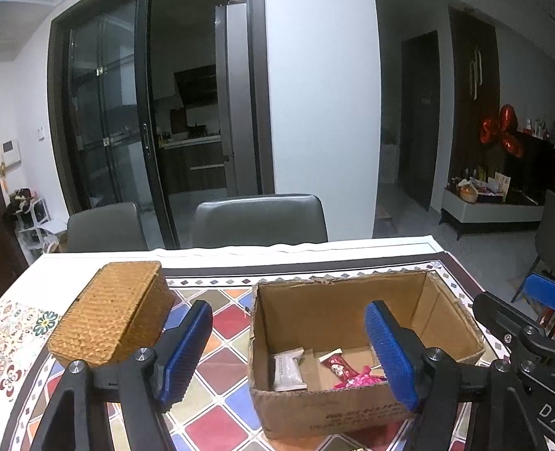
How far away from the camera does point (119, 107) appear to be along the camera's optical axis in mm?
1266

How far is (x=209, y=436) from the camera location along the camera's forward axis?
23.7cm

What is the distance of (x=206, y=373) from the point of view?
334mm

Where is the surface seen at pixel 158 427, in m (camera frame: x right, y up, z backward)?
(-0.032, -0.051, -0.044)

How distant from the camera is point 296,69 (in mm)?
1109

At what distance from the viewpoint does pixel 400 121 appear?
3.05 m

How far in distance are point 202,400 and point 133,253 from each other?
0.54 metres

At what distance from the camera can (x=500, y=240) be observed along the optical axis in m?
1.87

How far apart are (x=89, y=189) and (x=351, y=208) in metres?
1.85

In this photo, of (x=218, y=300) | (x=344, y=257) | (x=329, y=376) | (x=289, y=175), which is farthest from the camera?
(x=289, y=175)

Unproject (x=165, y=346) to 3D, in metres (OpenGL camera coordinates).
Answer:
(-0.042, -0.044, -0.079)

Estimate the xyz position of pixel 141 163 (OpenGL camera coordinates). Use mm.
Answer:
(-885, 411, -1443)

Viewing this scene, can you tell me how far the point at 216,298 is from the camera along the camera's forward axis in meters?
0.50

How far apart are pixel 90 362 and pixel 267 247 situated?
1.658 feet

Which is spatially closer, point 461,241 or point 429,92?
point 461,241

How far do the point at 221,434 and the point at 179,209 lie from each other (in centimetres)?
289.1

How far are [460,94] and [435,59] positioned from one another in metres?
0.59

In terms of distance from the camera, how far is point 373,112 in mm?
1199

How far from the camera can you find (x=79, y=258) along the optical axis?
0.67m

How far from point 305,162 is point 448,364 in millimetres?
1327

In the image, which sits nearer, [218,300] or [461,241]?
[218,300]

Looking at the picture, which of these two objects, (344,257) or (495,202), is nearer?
(344,257)

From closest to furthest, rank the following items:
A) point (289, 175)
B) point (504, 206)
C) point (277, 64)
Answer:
point (277, 64) → point (289, 175) → point (504, 206)
